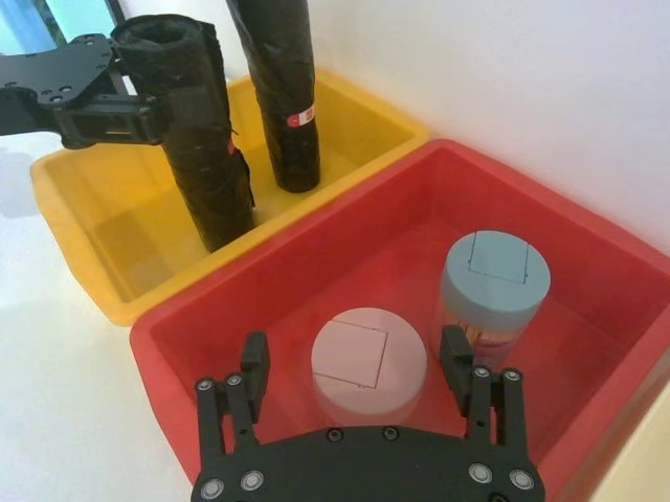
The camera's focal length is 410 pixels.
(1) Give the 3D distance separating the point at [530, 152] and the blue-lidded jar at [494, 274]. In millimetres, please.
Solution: 117mm
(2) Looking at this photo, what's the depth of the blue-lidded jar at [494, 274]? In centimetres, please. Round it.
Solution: 19cm
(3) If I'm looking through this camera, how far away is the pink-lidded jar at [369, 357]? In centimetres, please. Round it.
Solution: 17cm
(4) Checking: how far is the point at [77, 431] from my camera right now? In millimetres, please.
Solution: 245mm
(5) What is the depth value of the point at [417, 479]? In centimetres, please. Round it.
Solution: 10cm
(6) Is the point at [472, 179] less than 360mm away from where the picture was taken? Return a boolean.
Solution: true
